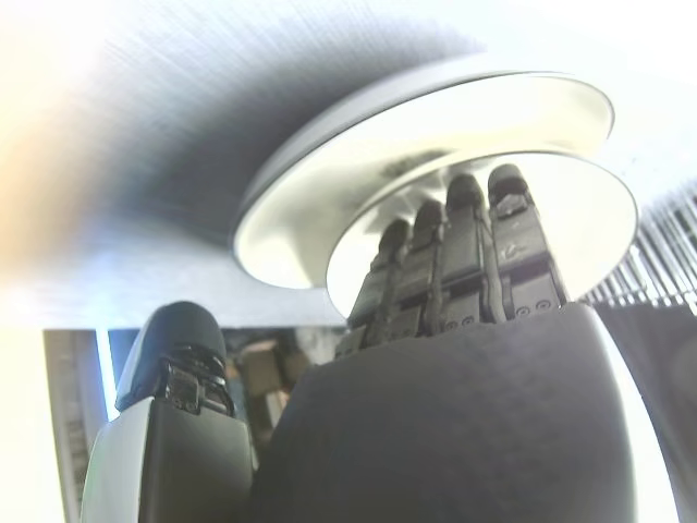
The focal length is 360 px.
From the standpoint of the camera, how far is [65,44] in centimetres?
8.4

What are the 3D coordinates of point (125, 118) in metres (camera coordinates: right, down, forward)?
(-0.075, -0.049, 0.108)

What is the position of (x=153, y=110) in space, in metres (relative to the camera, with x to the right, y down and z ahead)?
(-0.067, -0.051, 0.109)

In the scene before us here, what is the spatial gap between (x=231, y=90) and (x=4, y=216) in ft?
0.329

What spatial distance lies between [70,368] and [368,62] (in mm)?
538

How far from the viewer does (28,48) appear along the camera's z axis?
81mm

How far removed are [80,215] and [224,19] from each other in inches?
4.09

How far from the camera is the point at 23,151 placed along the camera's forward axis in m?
0.107

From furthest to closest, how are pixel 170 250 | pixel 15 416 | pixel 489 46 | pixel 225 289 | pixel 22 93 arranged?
pixel 15 416 → pixel 225 289 → pixel 170 250 → pixel 489 46 → pixel 22 93

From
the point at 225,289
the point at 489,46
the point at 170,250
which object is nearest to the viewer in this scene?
the point at 489,46

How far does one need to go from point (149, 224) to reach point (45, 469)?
1.399 feet

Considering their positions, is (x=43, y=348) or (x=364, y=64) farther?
(x=43, y=348)

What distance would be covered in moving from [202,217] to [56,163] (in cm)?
6.2

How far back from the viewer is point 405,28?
11.1cm

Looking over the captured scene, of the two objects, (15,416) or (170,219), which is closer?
(170,219)

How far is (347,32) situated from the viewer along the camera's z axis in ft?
0.347

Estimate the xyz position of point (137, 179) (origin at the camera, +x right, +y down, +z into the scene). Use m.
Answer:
(-0.089, -0.037, 0.135)

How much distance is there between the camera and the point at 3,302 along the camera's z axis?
185mm

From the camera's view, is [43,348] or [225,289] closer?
[225,289]

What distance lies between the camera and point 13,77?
86mm

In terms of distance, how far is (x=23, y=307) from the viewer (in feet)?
0.648

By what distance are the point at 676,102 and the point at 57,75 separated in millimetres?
304

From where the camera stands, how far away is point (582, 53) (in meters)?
0.147
